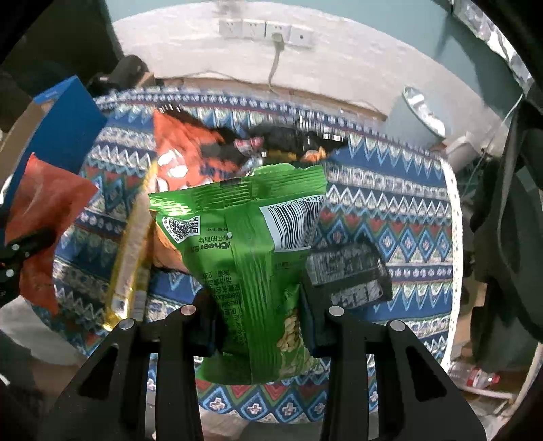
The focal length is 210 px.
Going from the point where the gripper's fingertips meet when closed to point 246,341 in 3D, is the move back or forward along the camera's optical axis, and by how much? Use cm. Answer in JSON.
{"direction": "back", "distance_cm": 4.2}

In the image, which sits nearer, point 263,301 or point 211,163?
point 263,301

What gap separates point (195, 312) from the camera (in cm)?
7.7

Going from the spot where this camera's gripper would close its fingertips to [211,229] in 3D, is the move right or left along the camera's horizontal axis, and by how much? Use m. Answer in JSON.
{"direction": "left", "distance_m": 0.021}

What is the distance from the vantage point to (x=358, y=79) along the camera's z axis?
62.6 centimetres

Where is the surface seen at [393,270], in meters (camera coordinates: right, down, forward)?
(0.168, 0.066, 0.227)

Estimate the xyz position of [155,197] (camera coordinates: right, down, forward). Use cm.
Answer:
(-4.5, -0.9, 8.0)

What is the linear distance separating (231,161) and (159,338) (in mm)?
124

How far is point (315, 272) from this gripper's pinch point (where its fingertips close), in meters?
0.088

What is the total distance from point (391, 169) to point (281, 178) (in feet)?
0.836

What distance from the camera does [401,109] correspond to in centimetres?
51.5

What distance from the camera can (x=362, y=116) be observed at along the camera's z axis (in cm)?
77.9

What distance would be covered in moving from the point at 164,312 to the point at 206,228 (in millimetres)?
166

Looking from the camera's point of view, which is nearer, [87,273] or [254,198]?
[254,198]

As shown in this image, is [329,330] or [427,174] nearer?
[329,330]

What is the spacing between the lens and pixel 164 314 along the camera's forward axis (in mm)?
187

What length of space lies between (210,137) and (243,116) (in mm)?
131

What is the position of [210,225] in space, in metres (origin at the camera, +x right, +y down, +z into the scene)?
(-0.020, 0.002, 0.081)

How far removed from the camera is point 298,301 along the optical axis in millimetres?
95

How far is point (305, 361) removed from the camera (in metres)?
0.100

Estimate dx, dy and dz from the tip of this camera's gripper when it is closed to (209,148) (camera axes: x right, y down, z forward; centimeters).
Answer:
(-4.0, -8.9, 1.7)

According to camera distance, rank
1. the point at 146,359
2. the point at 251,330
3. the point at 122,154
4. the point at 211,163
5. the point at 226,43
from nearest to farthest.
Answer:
the point at 146,359
the point at 251,330
the point at 211,163
the point at 122,154
the point at 226,43

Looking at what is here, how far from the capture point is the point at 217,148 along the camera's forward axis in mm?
147

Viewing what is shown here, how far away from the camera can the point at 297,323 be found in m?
0.095

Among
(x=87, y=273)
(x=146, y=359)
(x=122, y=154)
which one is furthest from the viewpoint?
(x=122, y=154)

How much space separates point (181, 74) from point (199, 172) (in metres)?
0.923

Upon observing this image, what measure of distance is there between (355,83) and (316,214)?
0.852 meters
